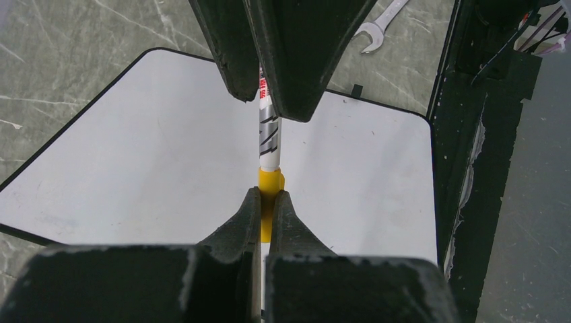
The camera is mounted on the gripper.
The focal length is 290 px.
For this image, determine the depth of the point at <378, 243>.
Around 10.9 in
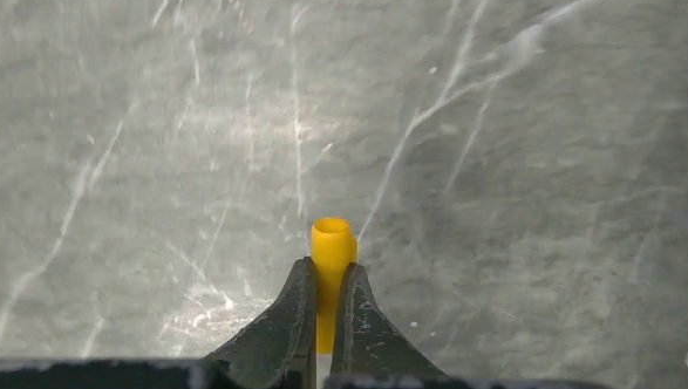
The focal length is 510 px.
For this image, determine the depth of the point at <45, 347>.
Around 10.2 in
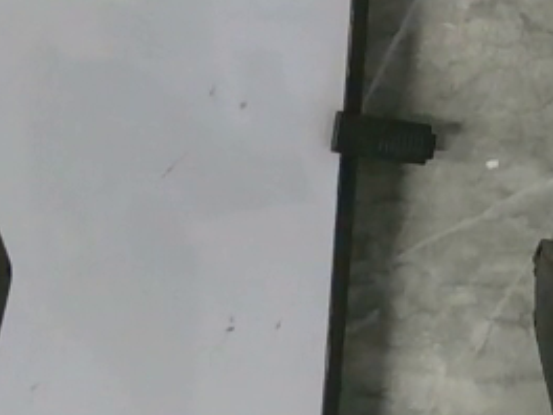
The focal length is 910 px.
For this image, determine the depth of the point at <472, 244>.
Around 12.0 in
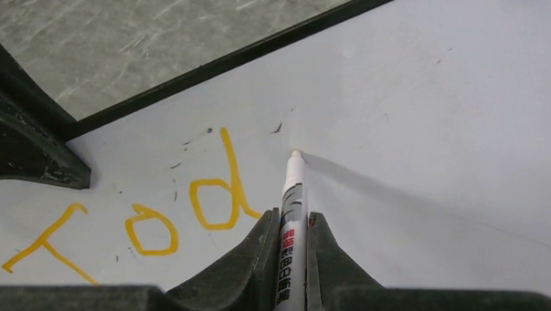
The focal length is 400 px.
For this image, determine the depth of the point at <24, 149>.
Around 7.2 in
